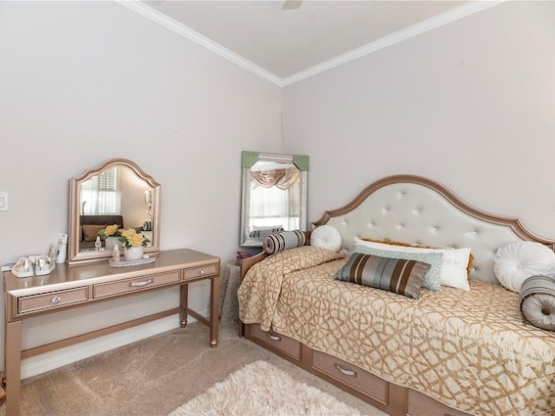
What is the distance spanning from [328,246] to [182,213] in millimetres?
1405

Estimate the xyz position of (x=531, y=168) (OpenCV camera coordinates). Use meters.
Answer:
(1.74, -0.27, 1.91)

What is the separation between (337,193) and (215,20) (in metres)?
1.92

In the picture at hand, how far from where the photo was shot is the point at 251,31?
246 cm

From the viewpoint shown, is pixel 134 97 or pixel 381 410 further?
pixel 134 97

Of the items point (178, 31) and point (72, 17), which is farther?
point (178, 31)

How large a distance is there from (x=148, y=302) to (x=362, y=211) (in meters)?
2.08

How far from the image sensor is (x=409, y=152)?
244cm

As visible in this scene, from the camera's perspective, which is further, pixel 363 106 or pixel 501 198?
pixel 363 106

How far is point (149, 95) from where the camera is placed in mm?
2255

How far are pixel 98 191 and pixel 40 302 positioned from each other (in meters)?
0.83

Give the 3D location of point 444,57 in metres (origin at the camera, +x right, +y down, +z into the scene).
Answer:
(1.35, -1.21, 2.25)

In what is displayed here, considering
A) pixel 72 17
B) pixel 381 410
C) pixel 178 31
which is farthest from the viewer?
pixel 178 31

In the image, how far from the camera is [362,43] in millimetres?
2627

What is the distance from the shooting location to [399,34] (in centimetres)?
245

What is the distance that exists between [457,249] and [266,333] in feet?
5.16

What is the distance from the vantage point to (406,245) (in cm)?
233

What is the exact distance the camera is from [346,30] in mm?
2432

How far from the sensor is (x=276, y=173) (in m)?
3.04

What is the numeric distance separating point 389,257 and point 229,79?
89.3 inches

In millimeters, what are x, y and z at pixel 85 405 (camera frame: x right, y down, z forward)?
(-1066, 1099, 1537)

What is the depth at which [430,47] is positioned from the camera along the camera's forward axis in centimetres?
232

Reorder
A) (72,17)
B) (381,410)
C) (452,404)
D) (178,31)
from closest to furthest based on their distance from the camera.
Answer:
(452,404) → (381,410) → (72,17) → (178,31)
